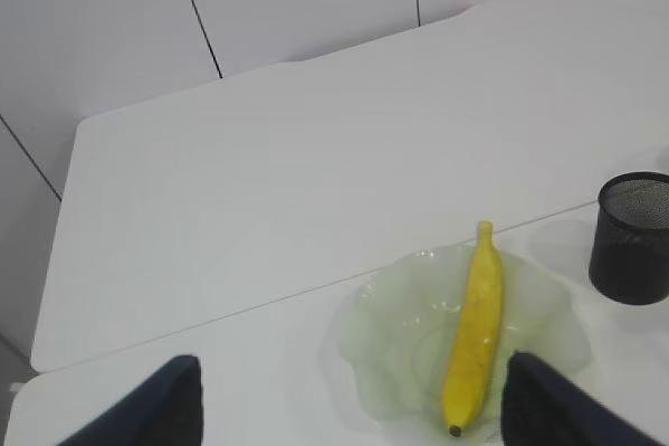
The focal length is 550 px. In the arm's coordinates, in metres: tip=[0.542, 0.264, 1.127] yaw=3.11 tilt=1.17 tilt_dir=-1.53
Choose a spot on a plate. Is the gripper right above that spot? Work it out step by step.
Plate: pixel (391, 334)
Going straight down, the gripper lands: below the image
Gap right in the image ≈ -0.007 m
Gap up in the image ≈ 0.277 m
Image right, in the arm's axes = (cos(yaw), sin(yaw)) = (cos(3.11), sin(3.11)) = (-1.000, 0.032)
Image up, in the arm's axes = (-sin(yaw), cos(yaw)) = (-0.032, -1.000)
Move = gap right × image right + gap up × image up = -0.007 × (-1.000, 0.032) + 0.277 × (-0.032, -1.000) = (-0.002, -0.277) m
New position = tip + move = (0.542, 0.264) + (-0.002, -0.277) = (0.540, -0.013) m
Length of the move = √((-0.002)² + (-0.277)²) = 0.277 m
Lined up (within 0.02 m)? 0.277 ≥ 0.02, so no
